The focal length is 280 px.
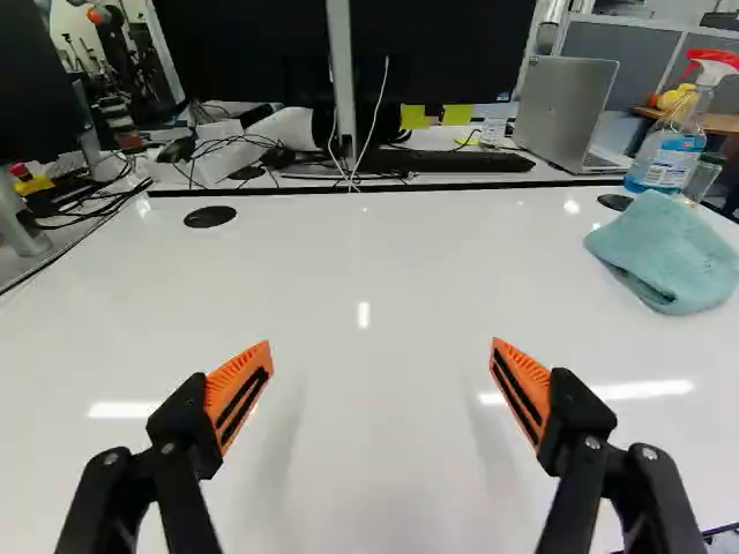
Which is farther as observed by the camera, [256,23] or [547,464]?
[256,23]

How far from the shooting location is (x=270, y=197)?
0.57m

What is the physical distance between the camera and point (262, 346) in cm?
17.2

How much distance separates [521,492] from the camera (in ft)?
0.64

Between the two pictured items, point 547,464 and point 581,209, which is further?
point 581,209

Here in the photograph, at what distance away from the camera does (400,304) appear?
0.34 meters

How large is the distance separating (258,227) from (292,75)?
33.3 centimetres

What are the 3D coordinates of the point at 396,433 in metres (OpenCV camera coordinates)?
(0.014, 0.120, 0.225)

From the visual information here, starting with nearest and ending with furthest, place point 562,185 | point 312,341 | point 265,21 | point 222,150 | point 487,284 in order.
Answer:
point 312,341
point 487,284
point 265,21
point 222,150
point 562,185

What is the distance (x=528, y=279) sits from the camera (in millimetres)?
379

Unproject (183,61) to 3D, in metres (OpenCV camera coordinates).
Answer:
(-0.371, -0.426, 0.505)

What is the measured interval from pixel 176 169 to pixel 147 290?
35.2 cm

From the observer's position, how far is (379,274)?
0.39m

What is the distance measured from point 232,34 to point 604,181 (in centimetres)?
86.1

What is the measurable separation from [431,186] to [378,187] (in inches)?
4.91

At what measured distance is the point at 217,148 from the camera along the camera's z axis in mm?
595

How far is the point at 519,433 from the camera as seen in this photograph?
8.91 inches

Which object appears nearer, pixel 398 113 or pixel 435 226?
pixel 435 226

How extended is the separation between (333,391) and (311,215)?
0.37 metres

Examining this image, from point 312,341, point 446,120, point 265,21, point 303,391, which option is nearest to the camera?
point 303,391

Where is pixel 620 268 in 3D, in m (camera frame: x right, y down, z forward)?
(0.352, -0.028, 0.399)

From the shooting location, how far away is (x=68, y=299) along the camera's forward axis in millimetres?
319

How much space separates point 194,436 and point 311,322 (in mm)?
204
